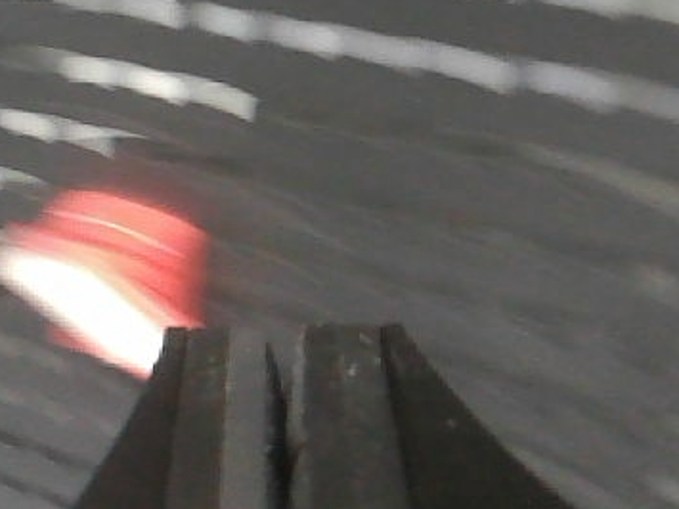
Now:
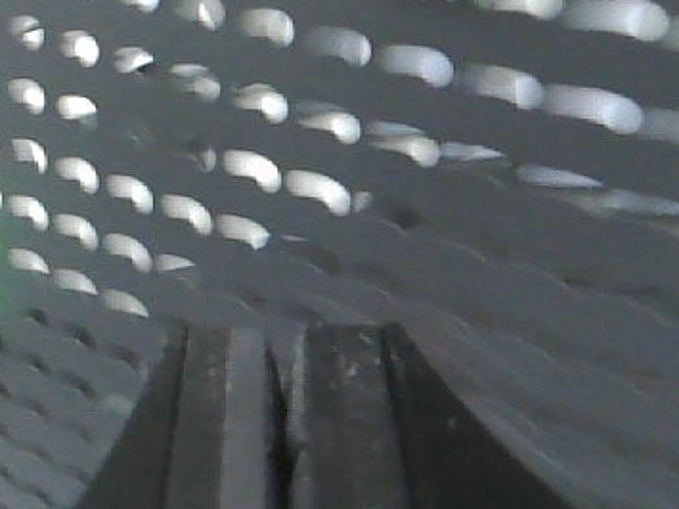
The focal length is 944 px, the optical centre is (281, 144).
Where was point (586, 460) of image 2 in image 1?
[438, 255]
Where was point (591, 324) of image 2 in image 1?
[433, 110]
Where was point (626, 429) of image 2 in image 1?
[474, 217]
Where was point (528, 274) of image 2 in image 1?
[367, 65]
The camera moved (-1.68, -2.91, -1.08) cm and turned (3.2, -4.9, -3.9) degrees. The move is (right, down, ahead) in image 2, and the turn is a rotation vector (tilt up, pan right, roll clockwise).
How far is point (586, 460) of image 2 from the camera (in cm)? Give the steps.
In image 1: (438, 255)
Lens distortion: small
Corrected for the turn = (438, 255) rotated by (-3.2, 4.9, 3.9) degrees = (514, 325)
Shift in y = 325 - 460 = -135 px
Pixels from centre = 325 - 144 = 181 px
Depth = (focal length * move down - pixels from centre * move ahead) / shift = (944 * (-2.91) - 181 * (-1.08)) / (-135) = (-2747.04 - (-195.48)) / (-135) = -2551.56 / (-135) = 18.9 cm
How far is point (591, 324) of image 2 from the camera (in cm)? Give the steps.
In image 1: (433, 110)
Lens distortion: small
Corrected for the turn = (433, 110) rotated by (-3.2, 4.9, 3.9) degrees = (517, 176)
Shift in y = 176 - 324 = -148 px
Pixels from centre = 176 - 144 = 32 px
Depth = (focal length * move down - pixels from centre * move ahead) / shift = (944 * (-2.91) - 32 * (-1.08)) / (-148) = (-2747.04 - (-34.56)) / (-148) = -2712.48 / (-148) = 18.3 cm
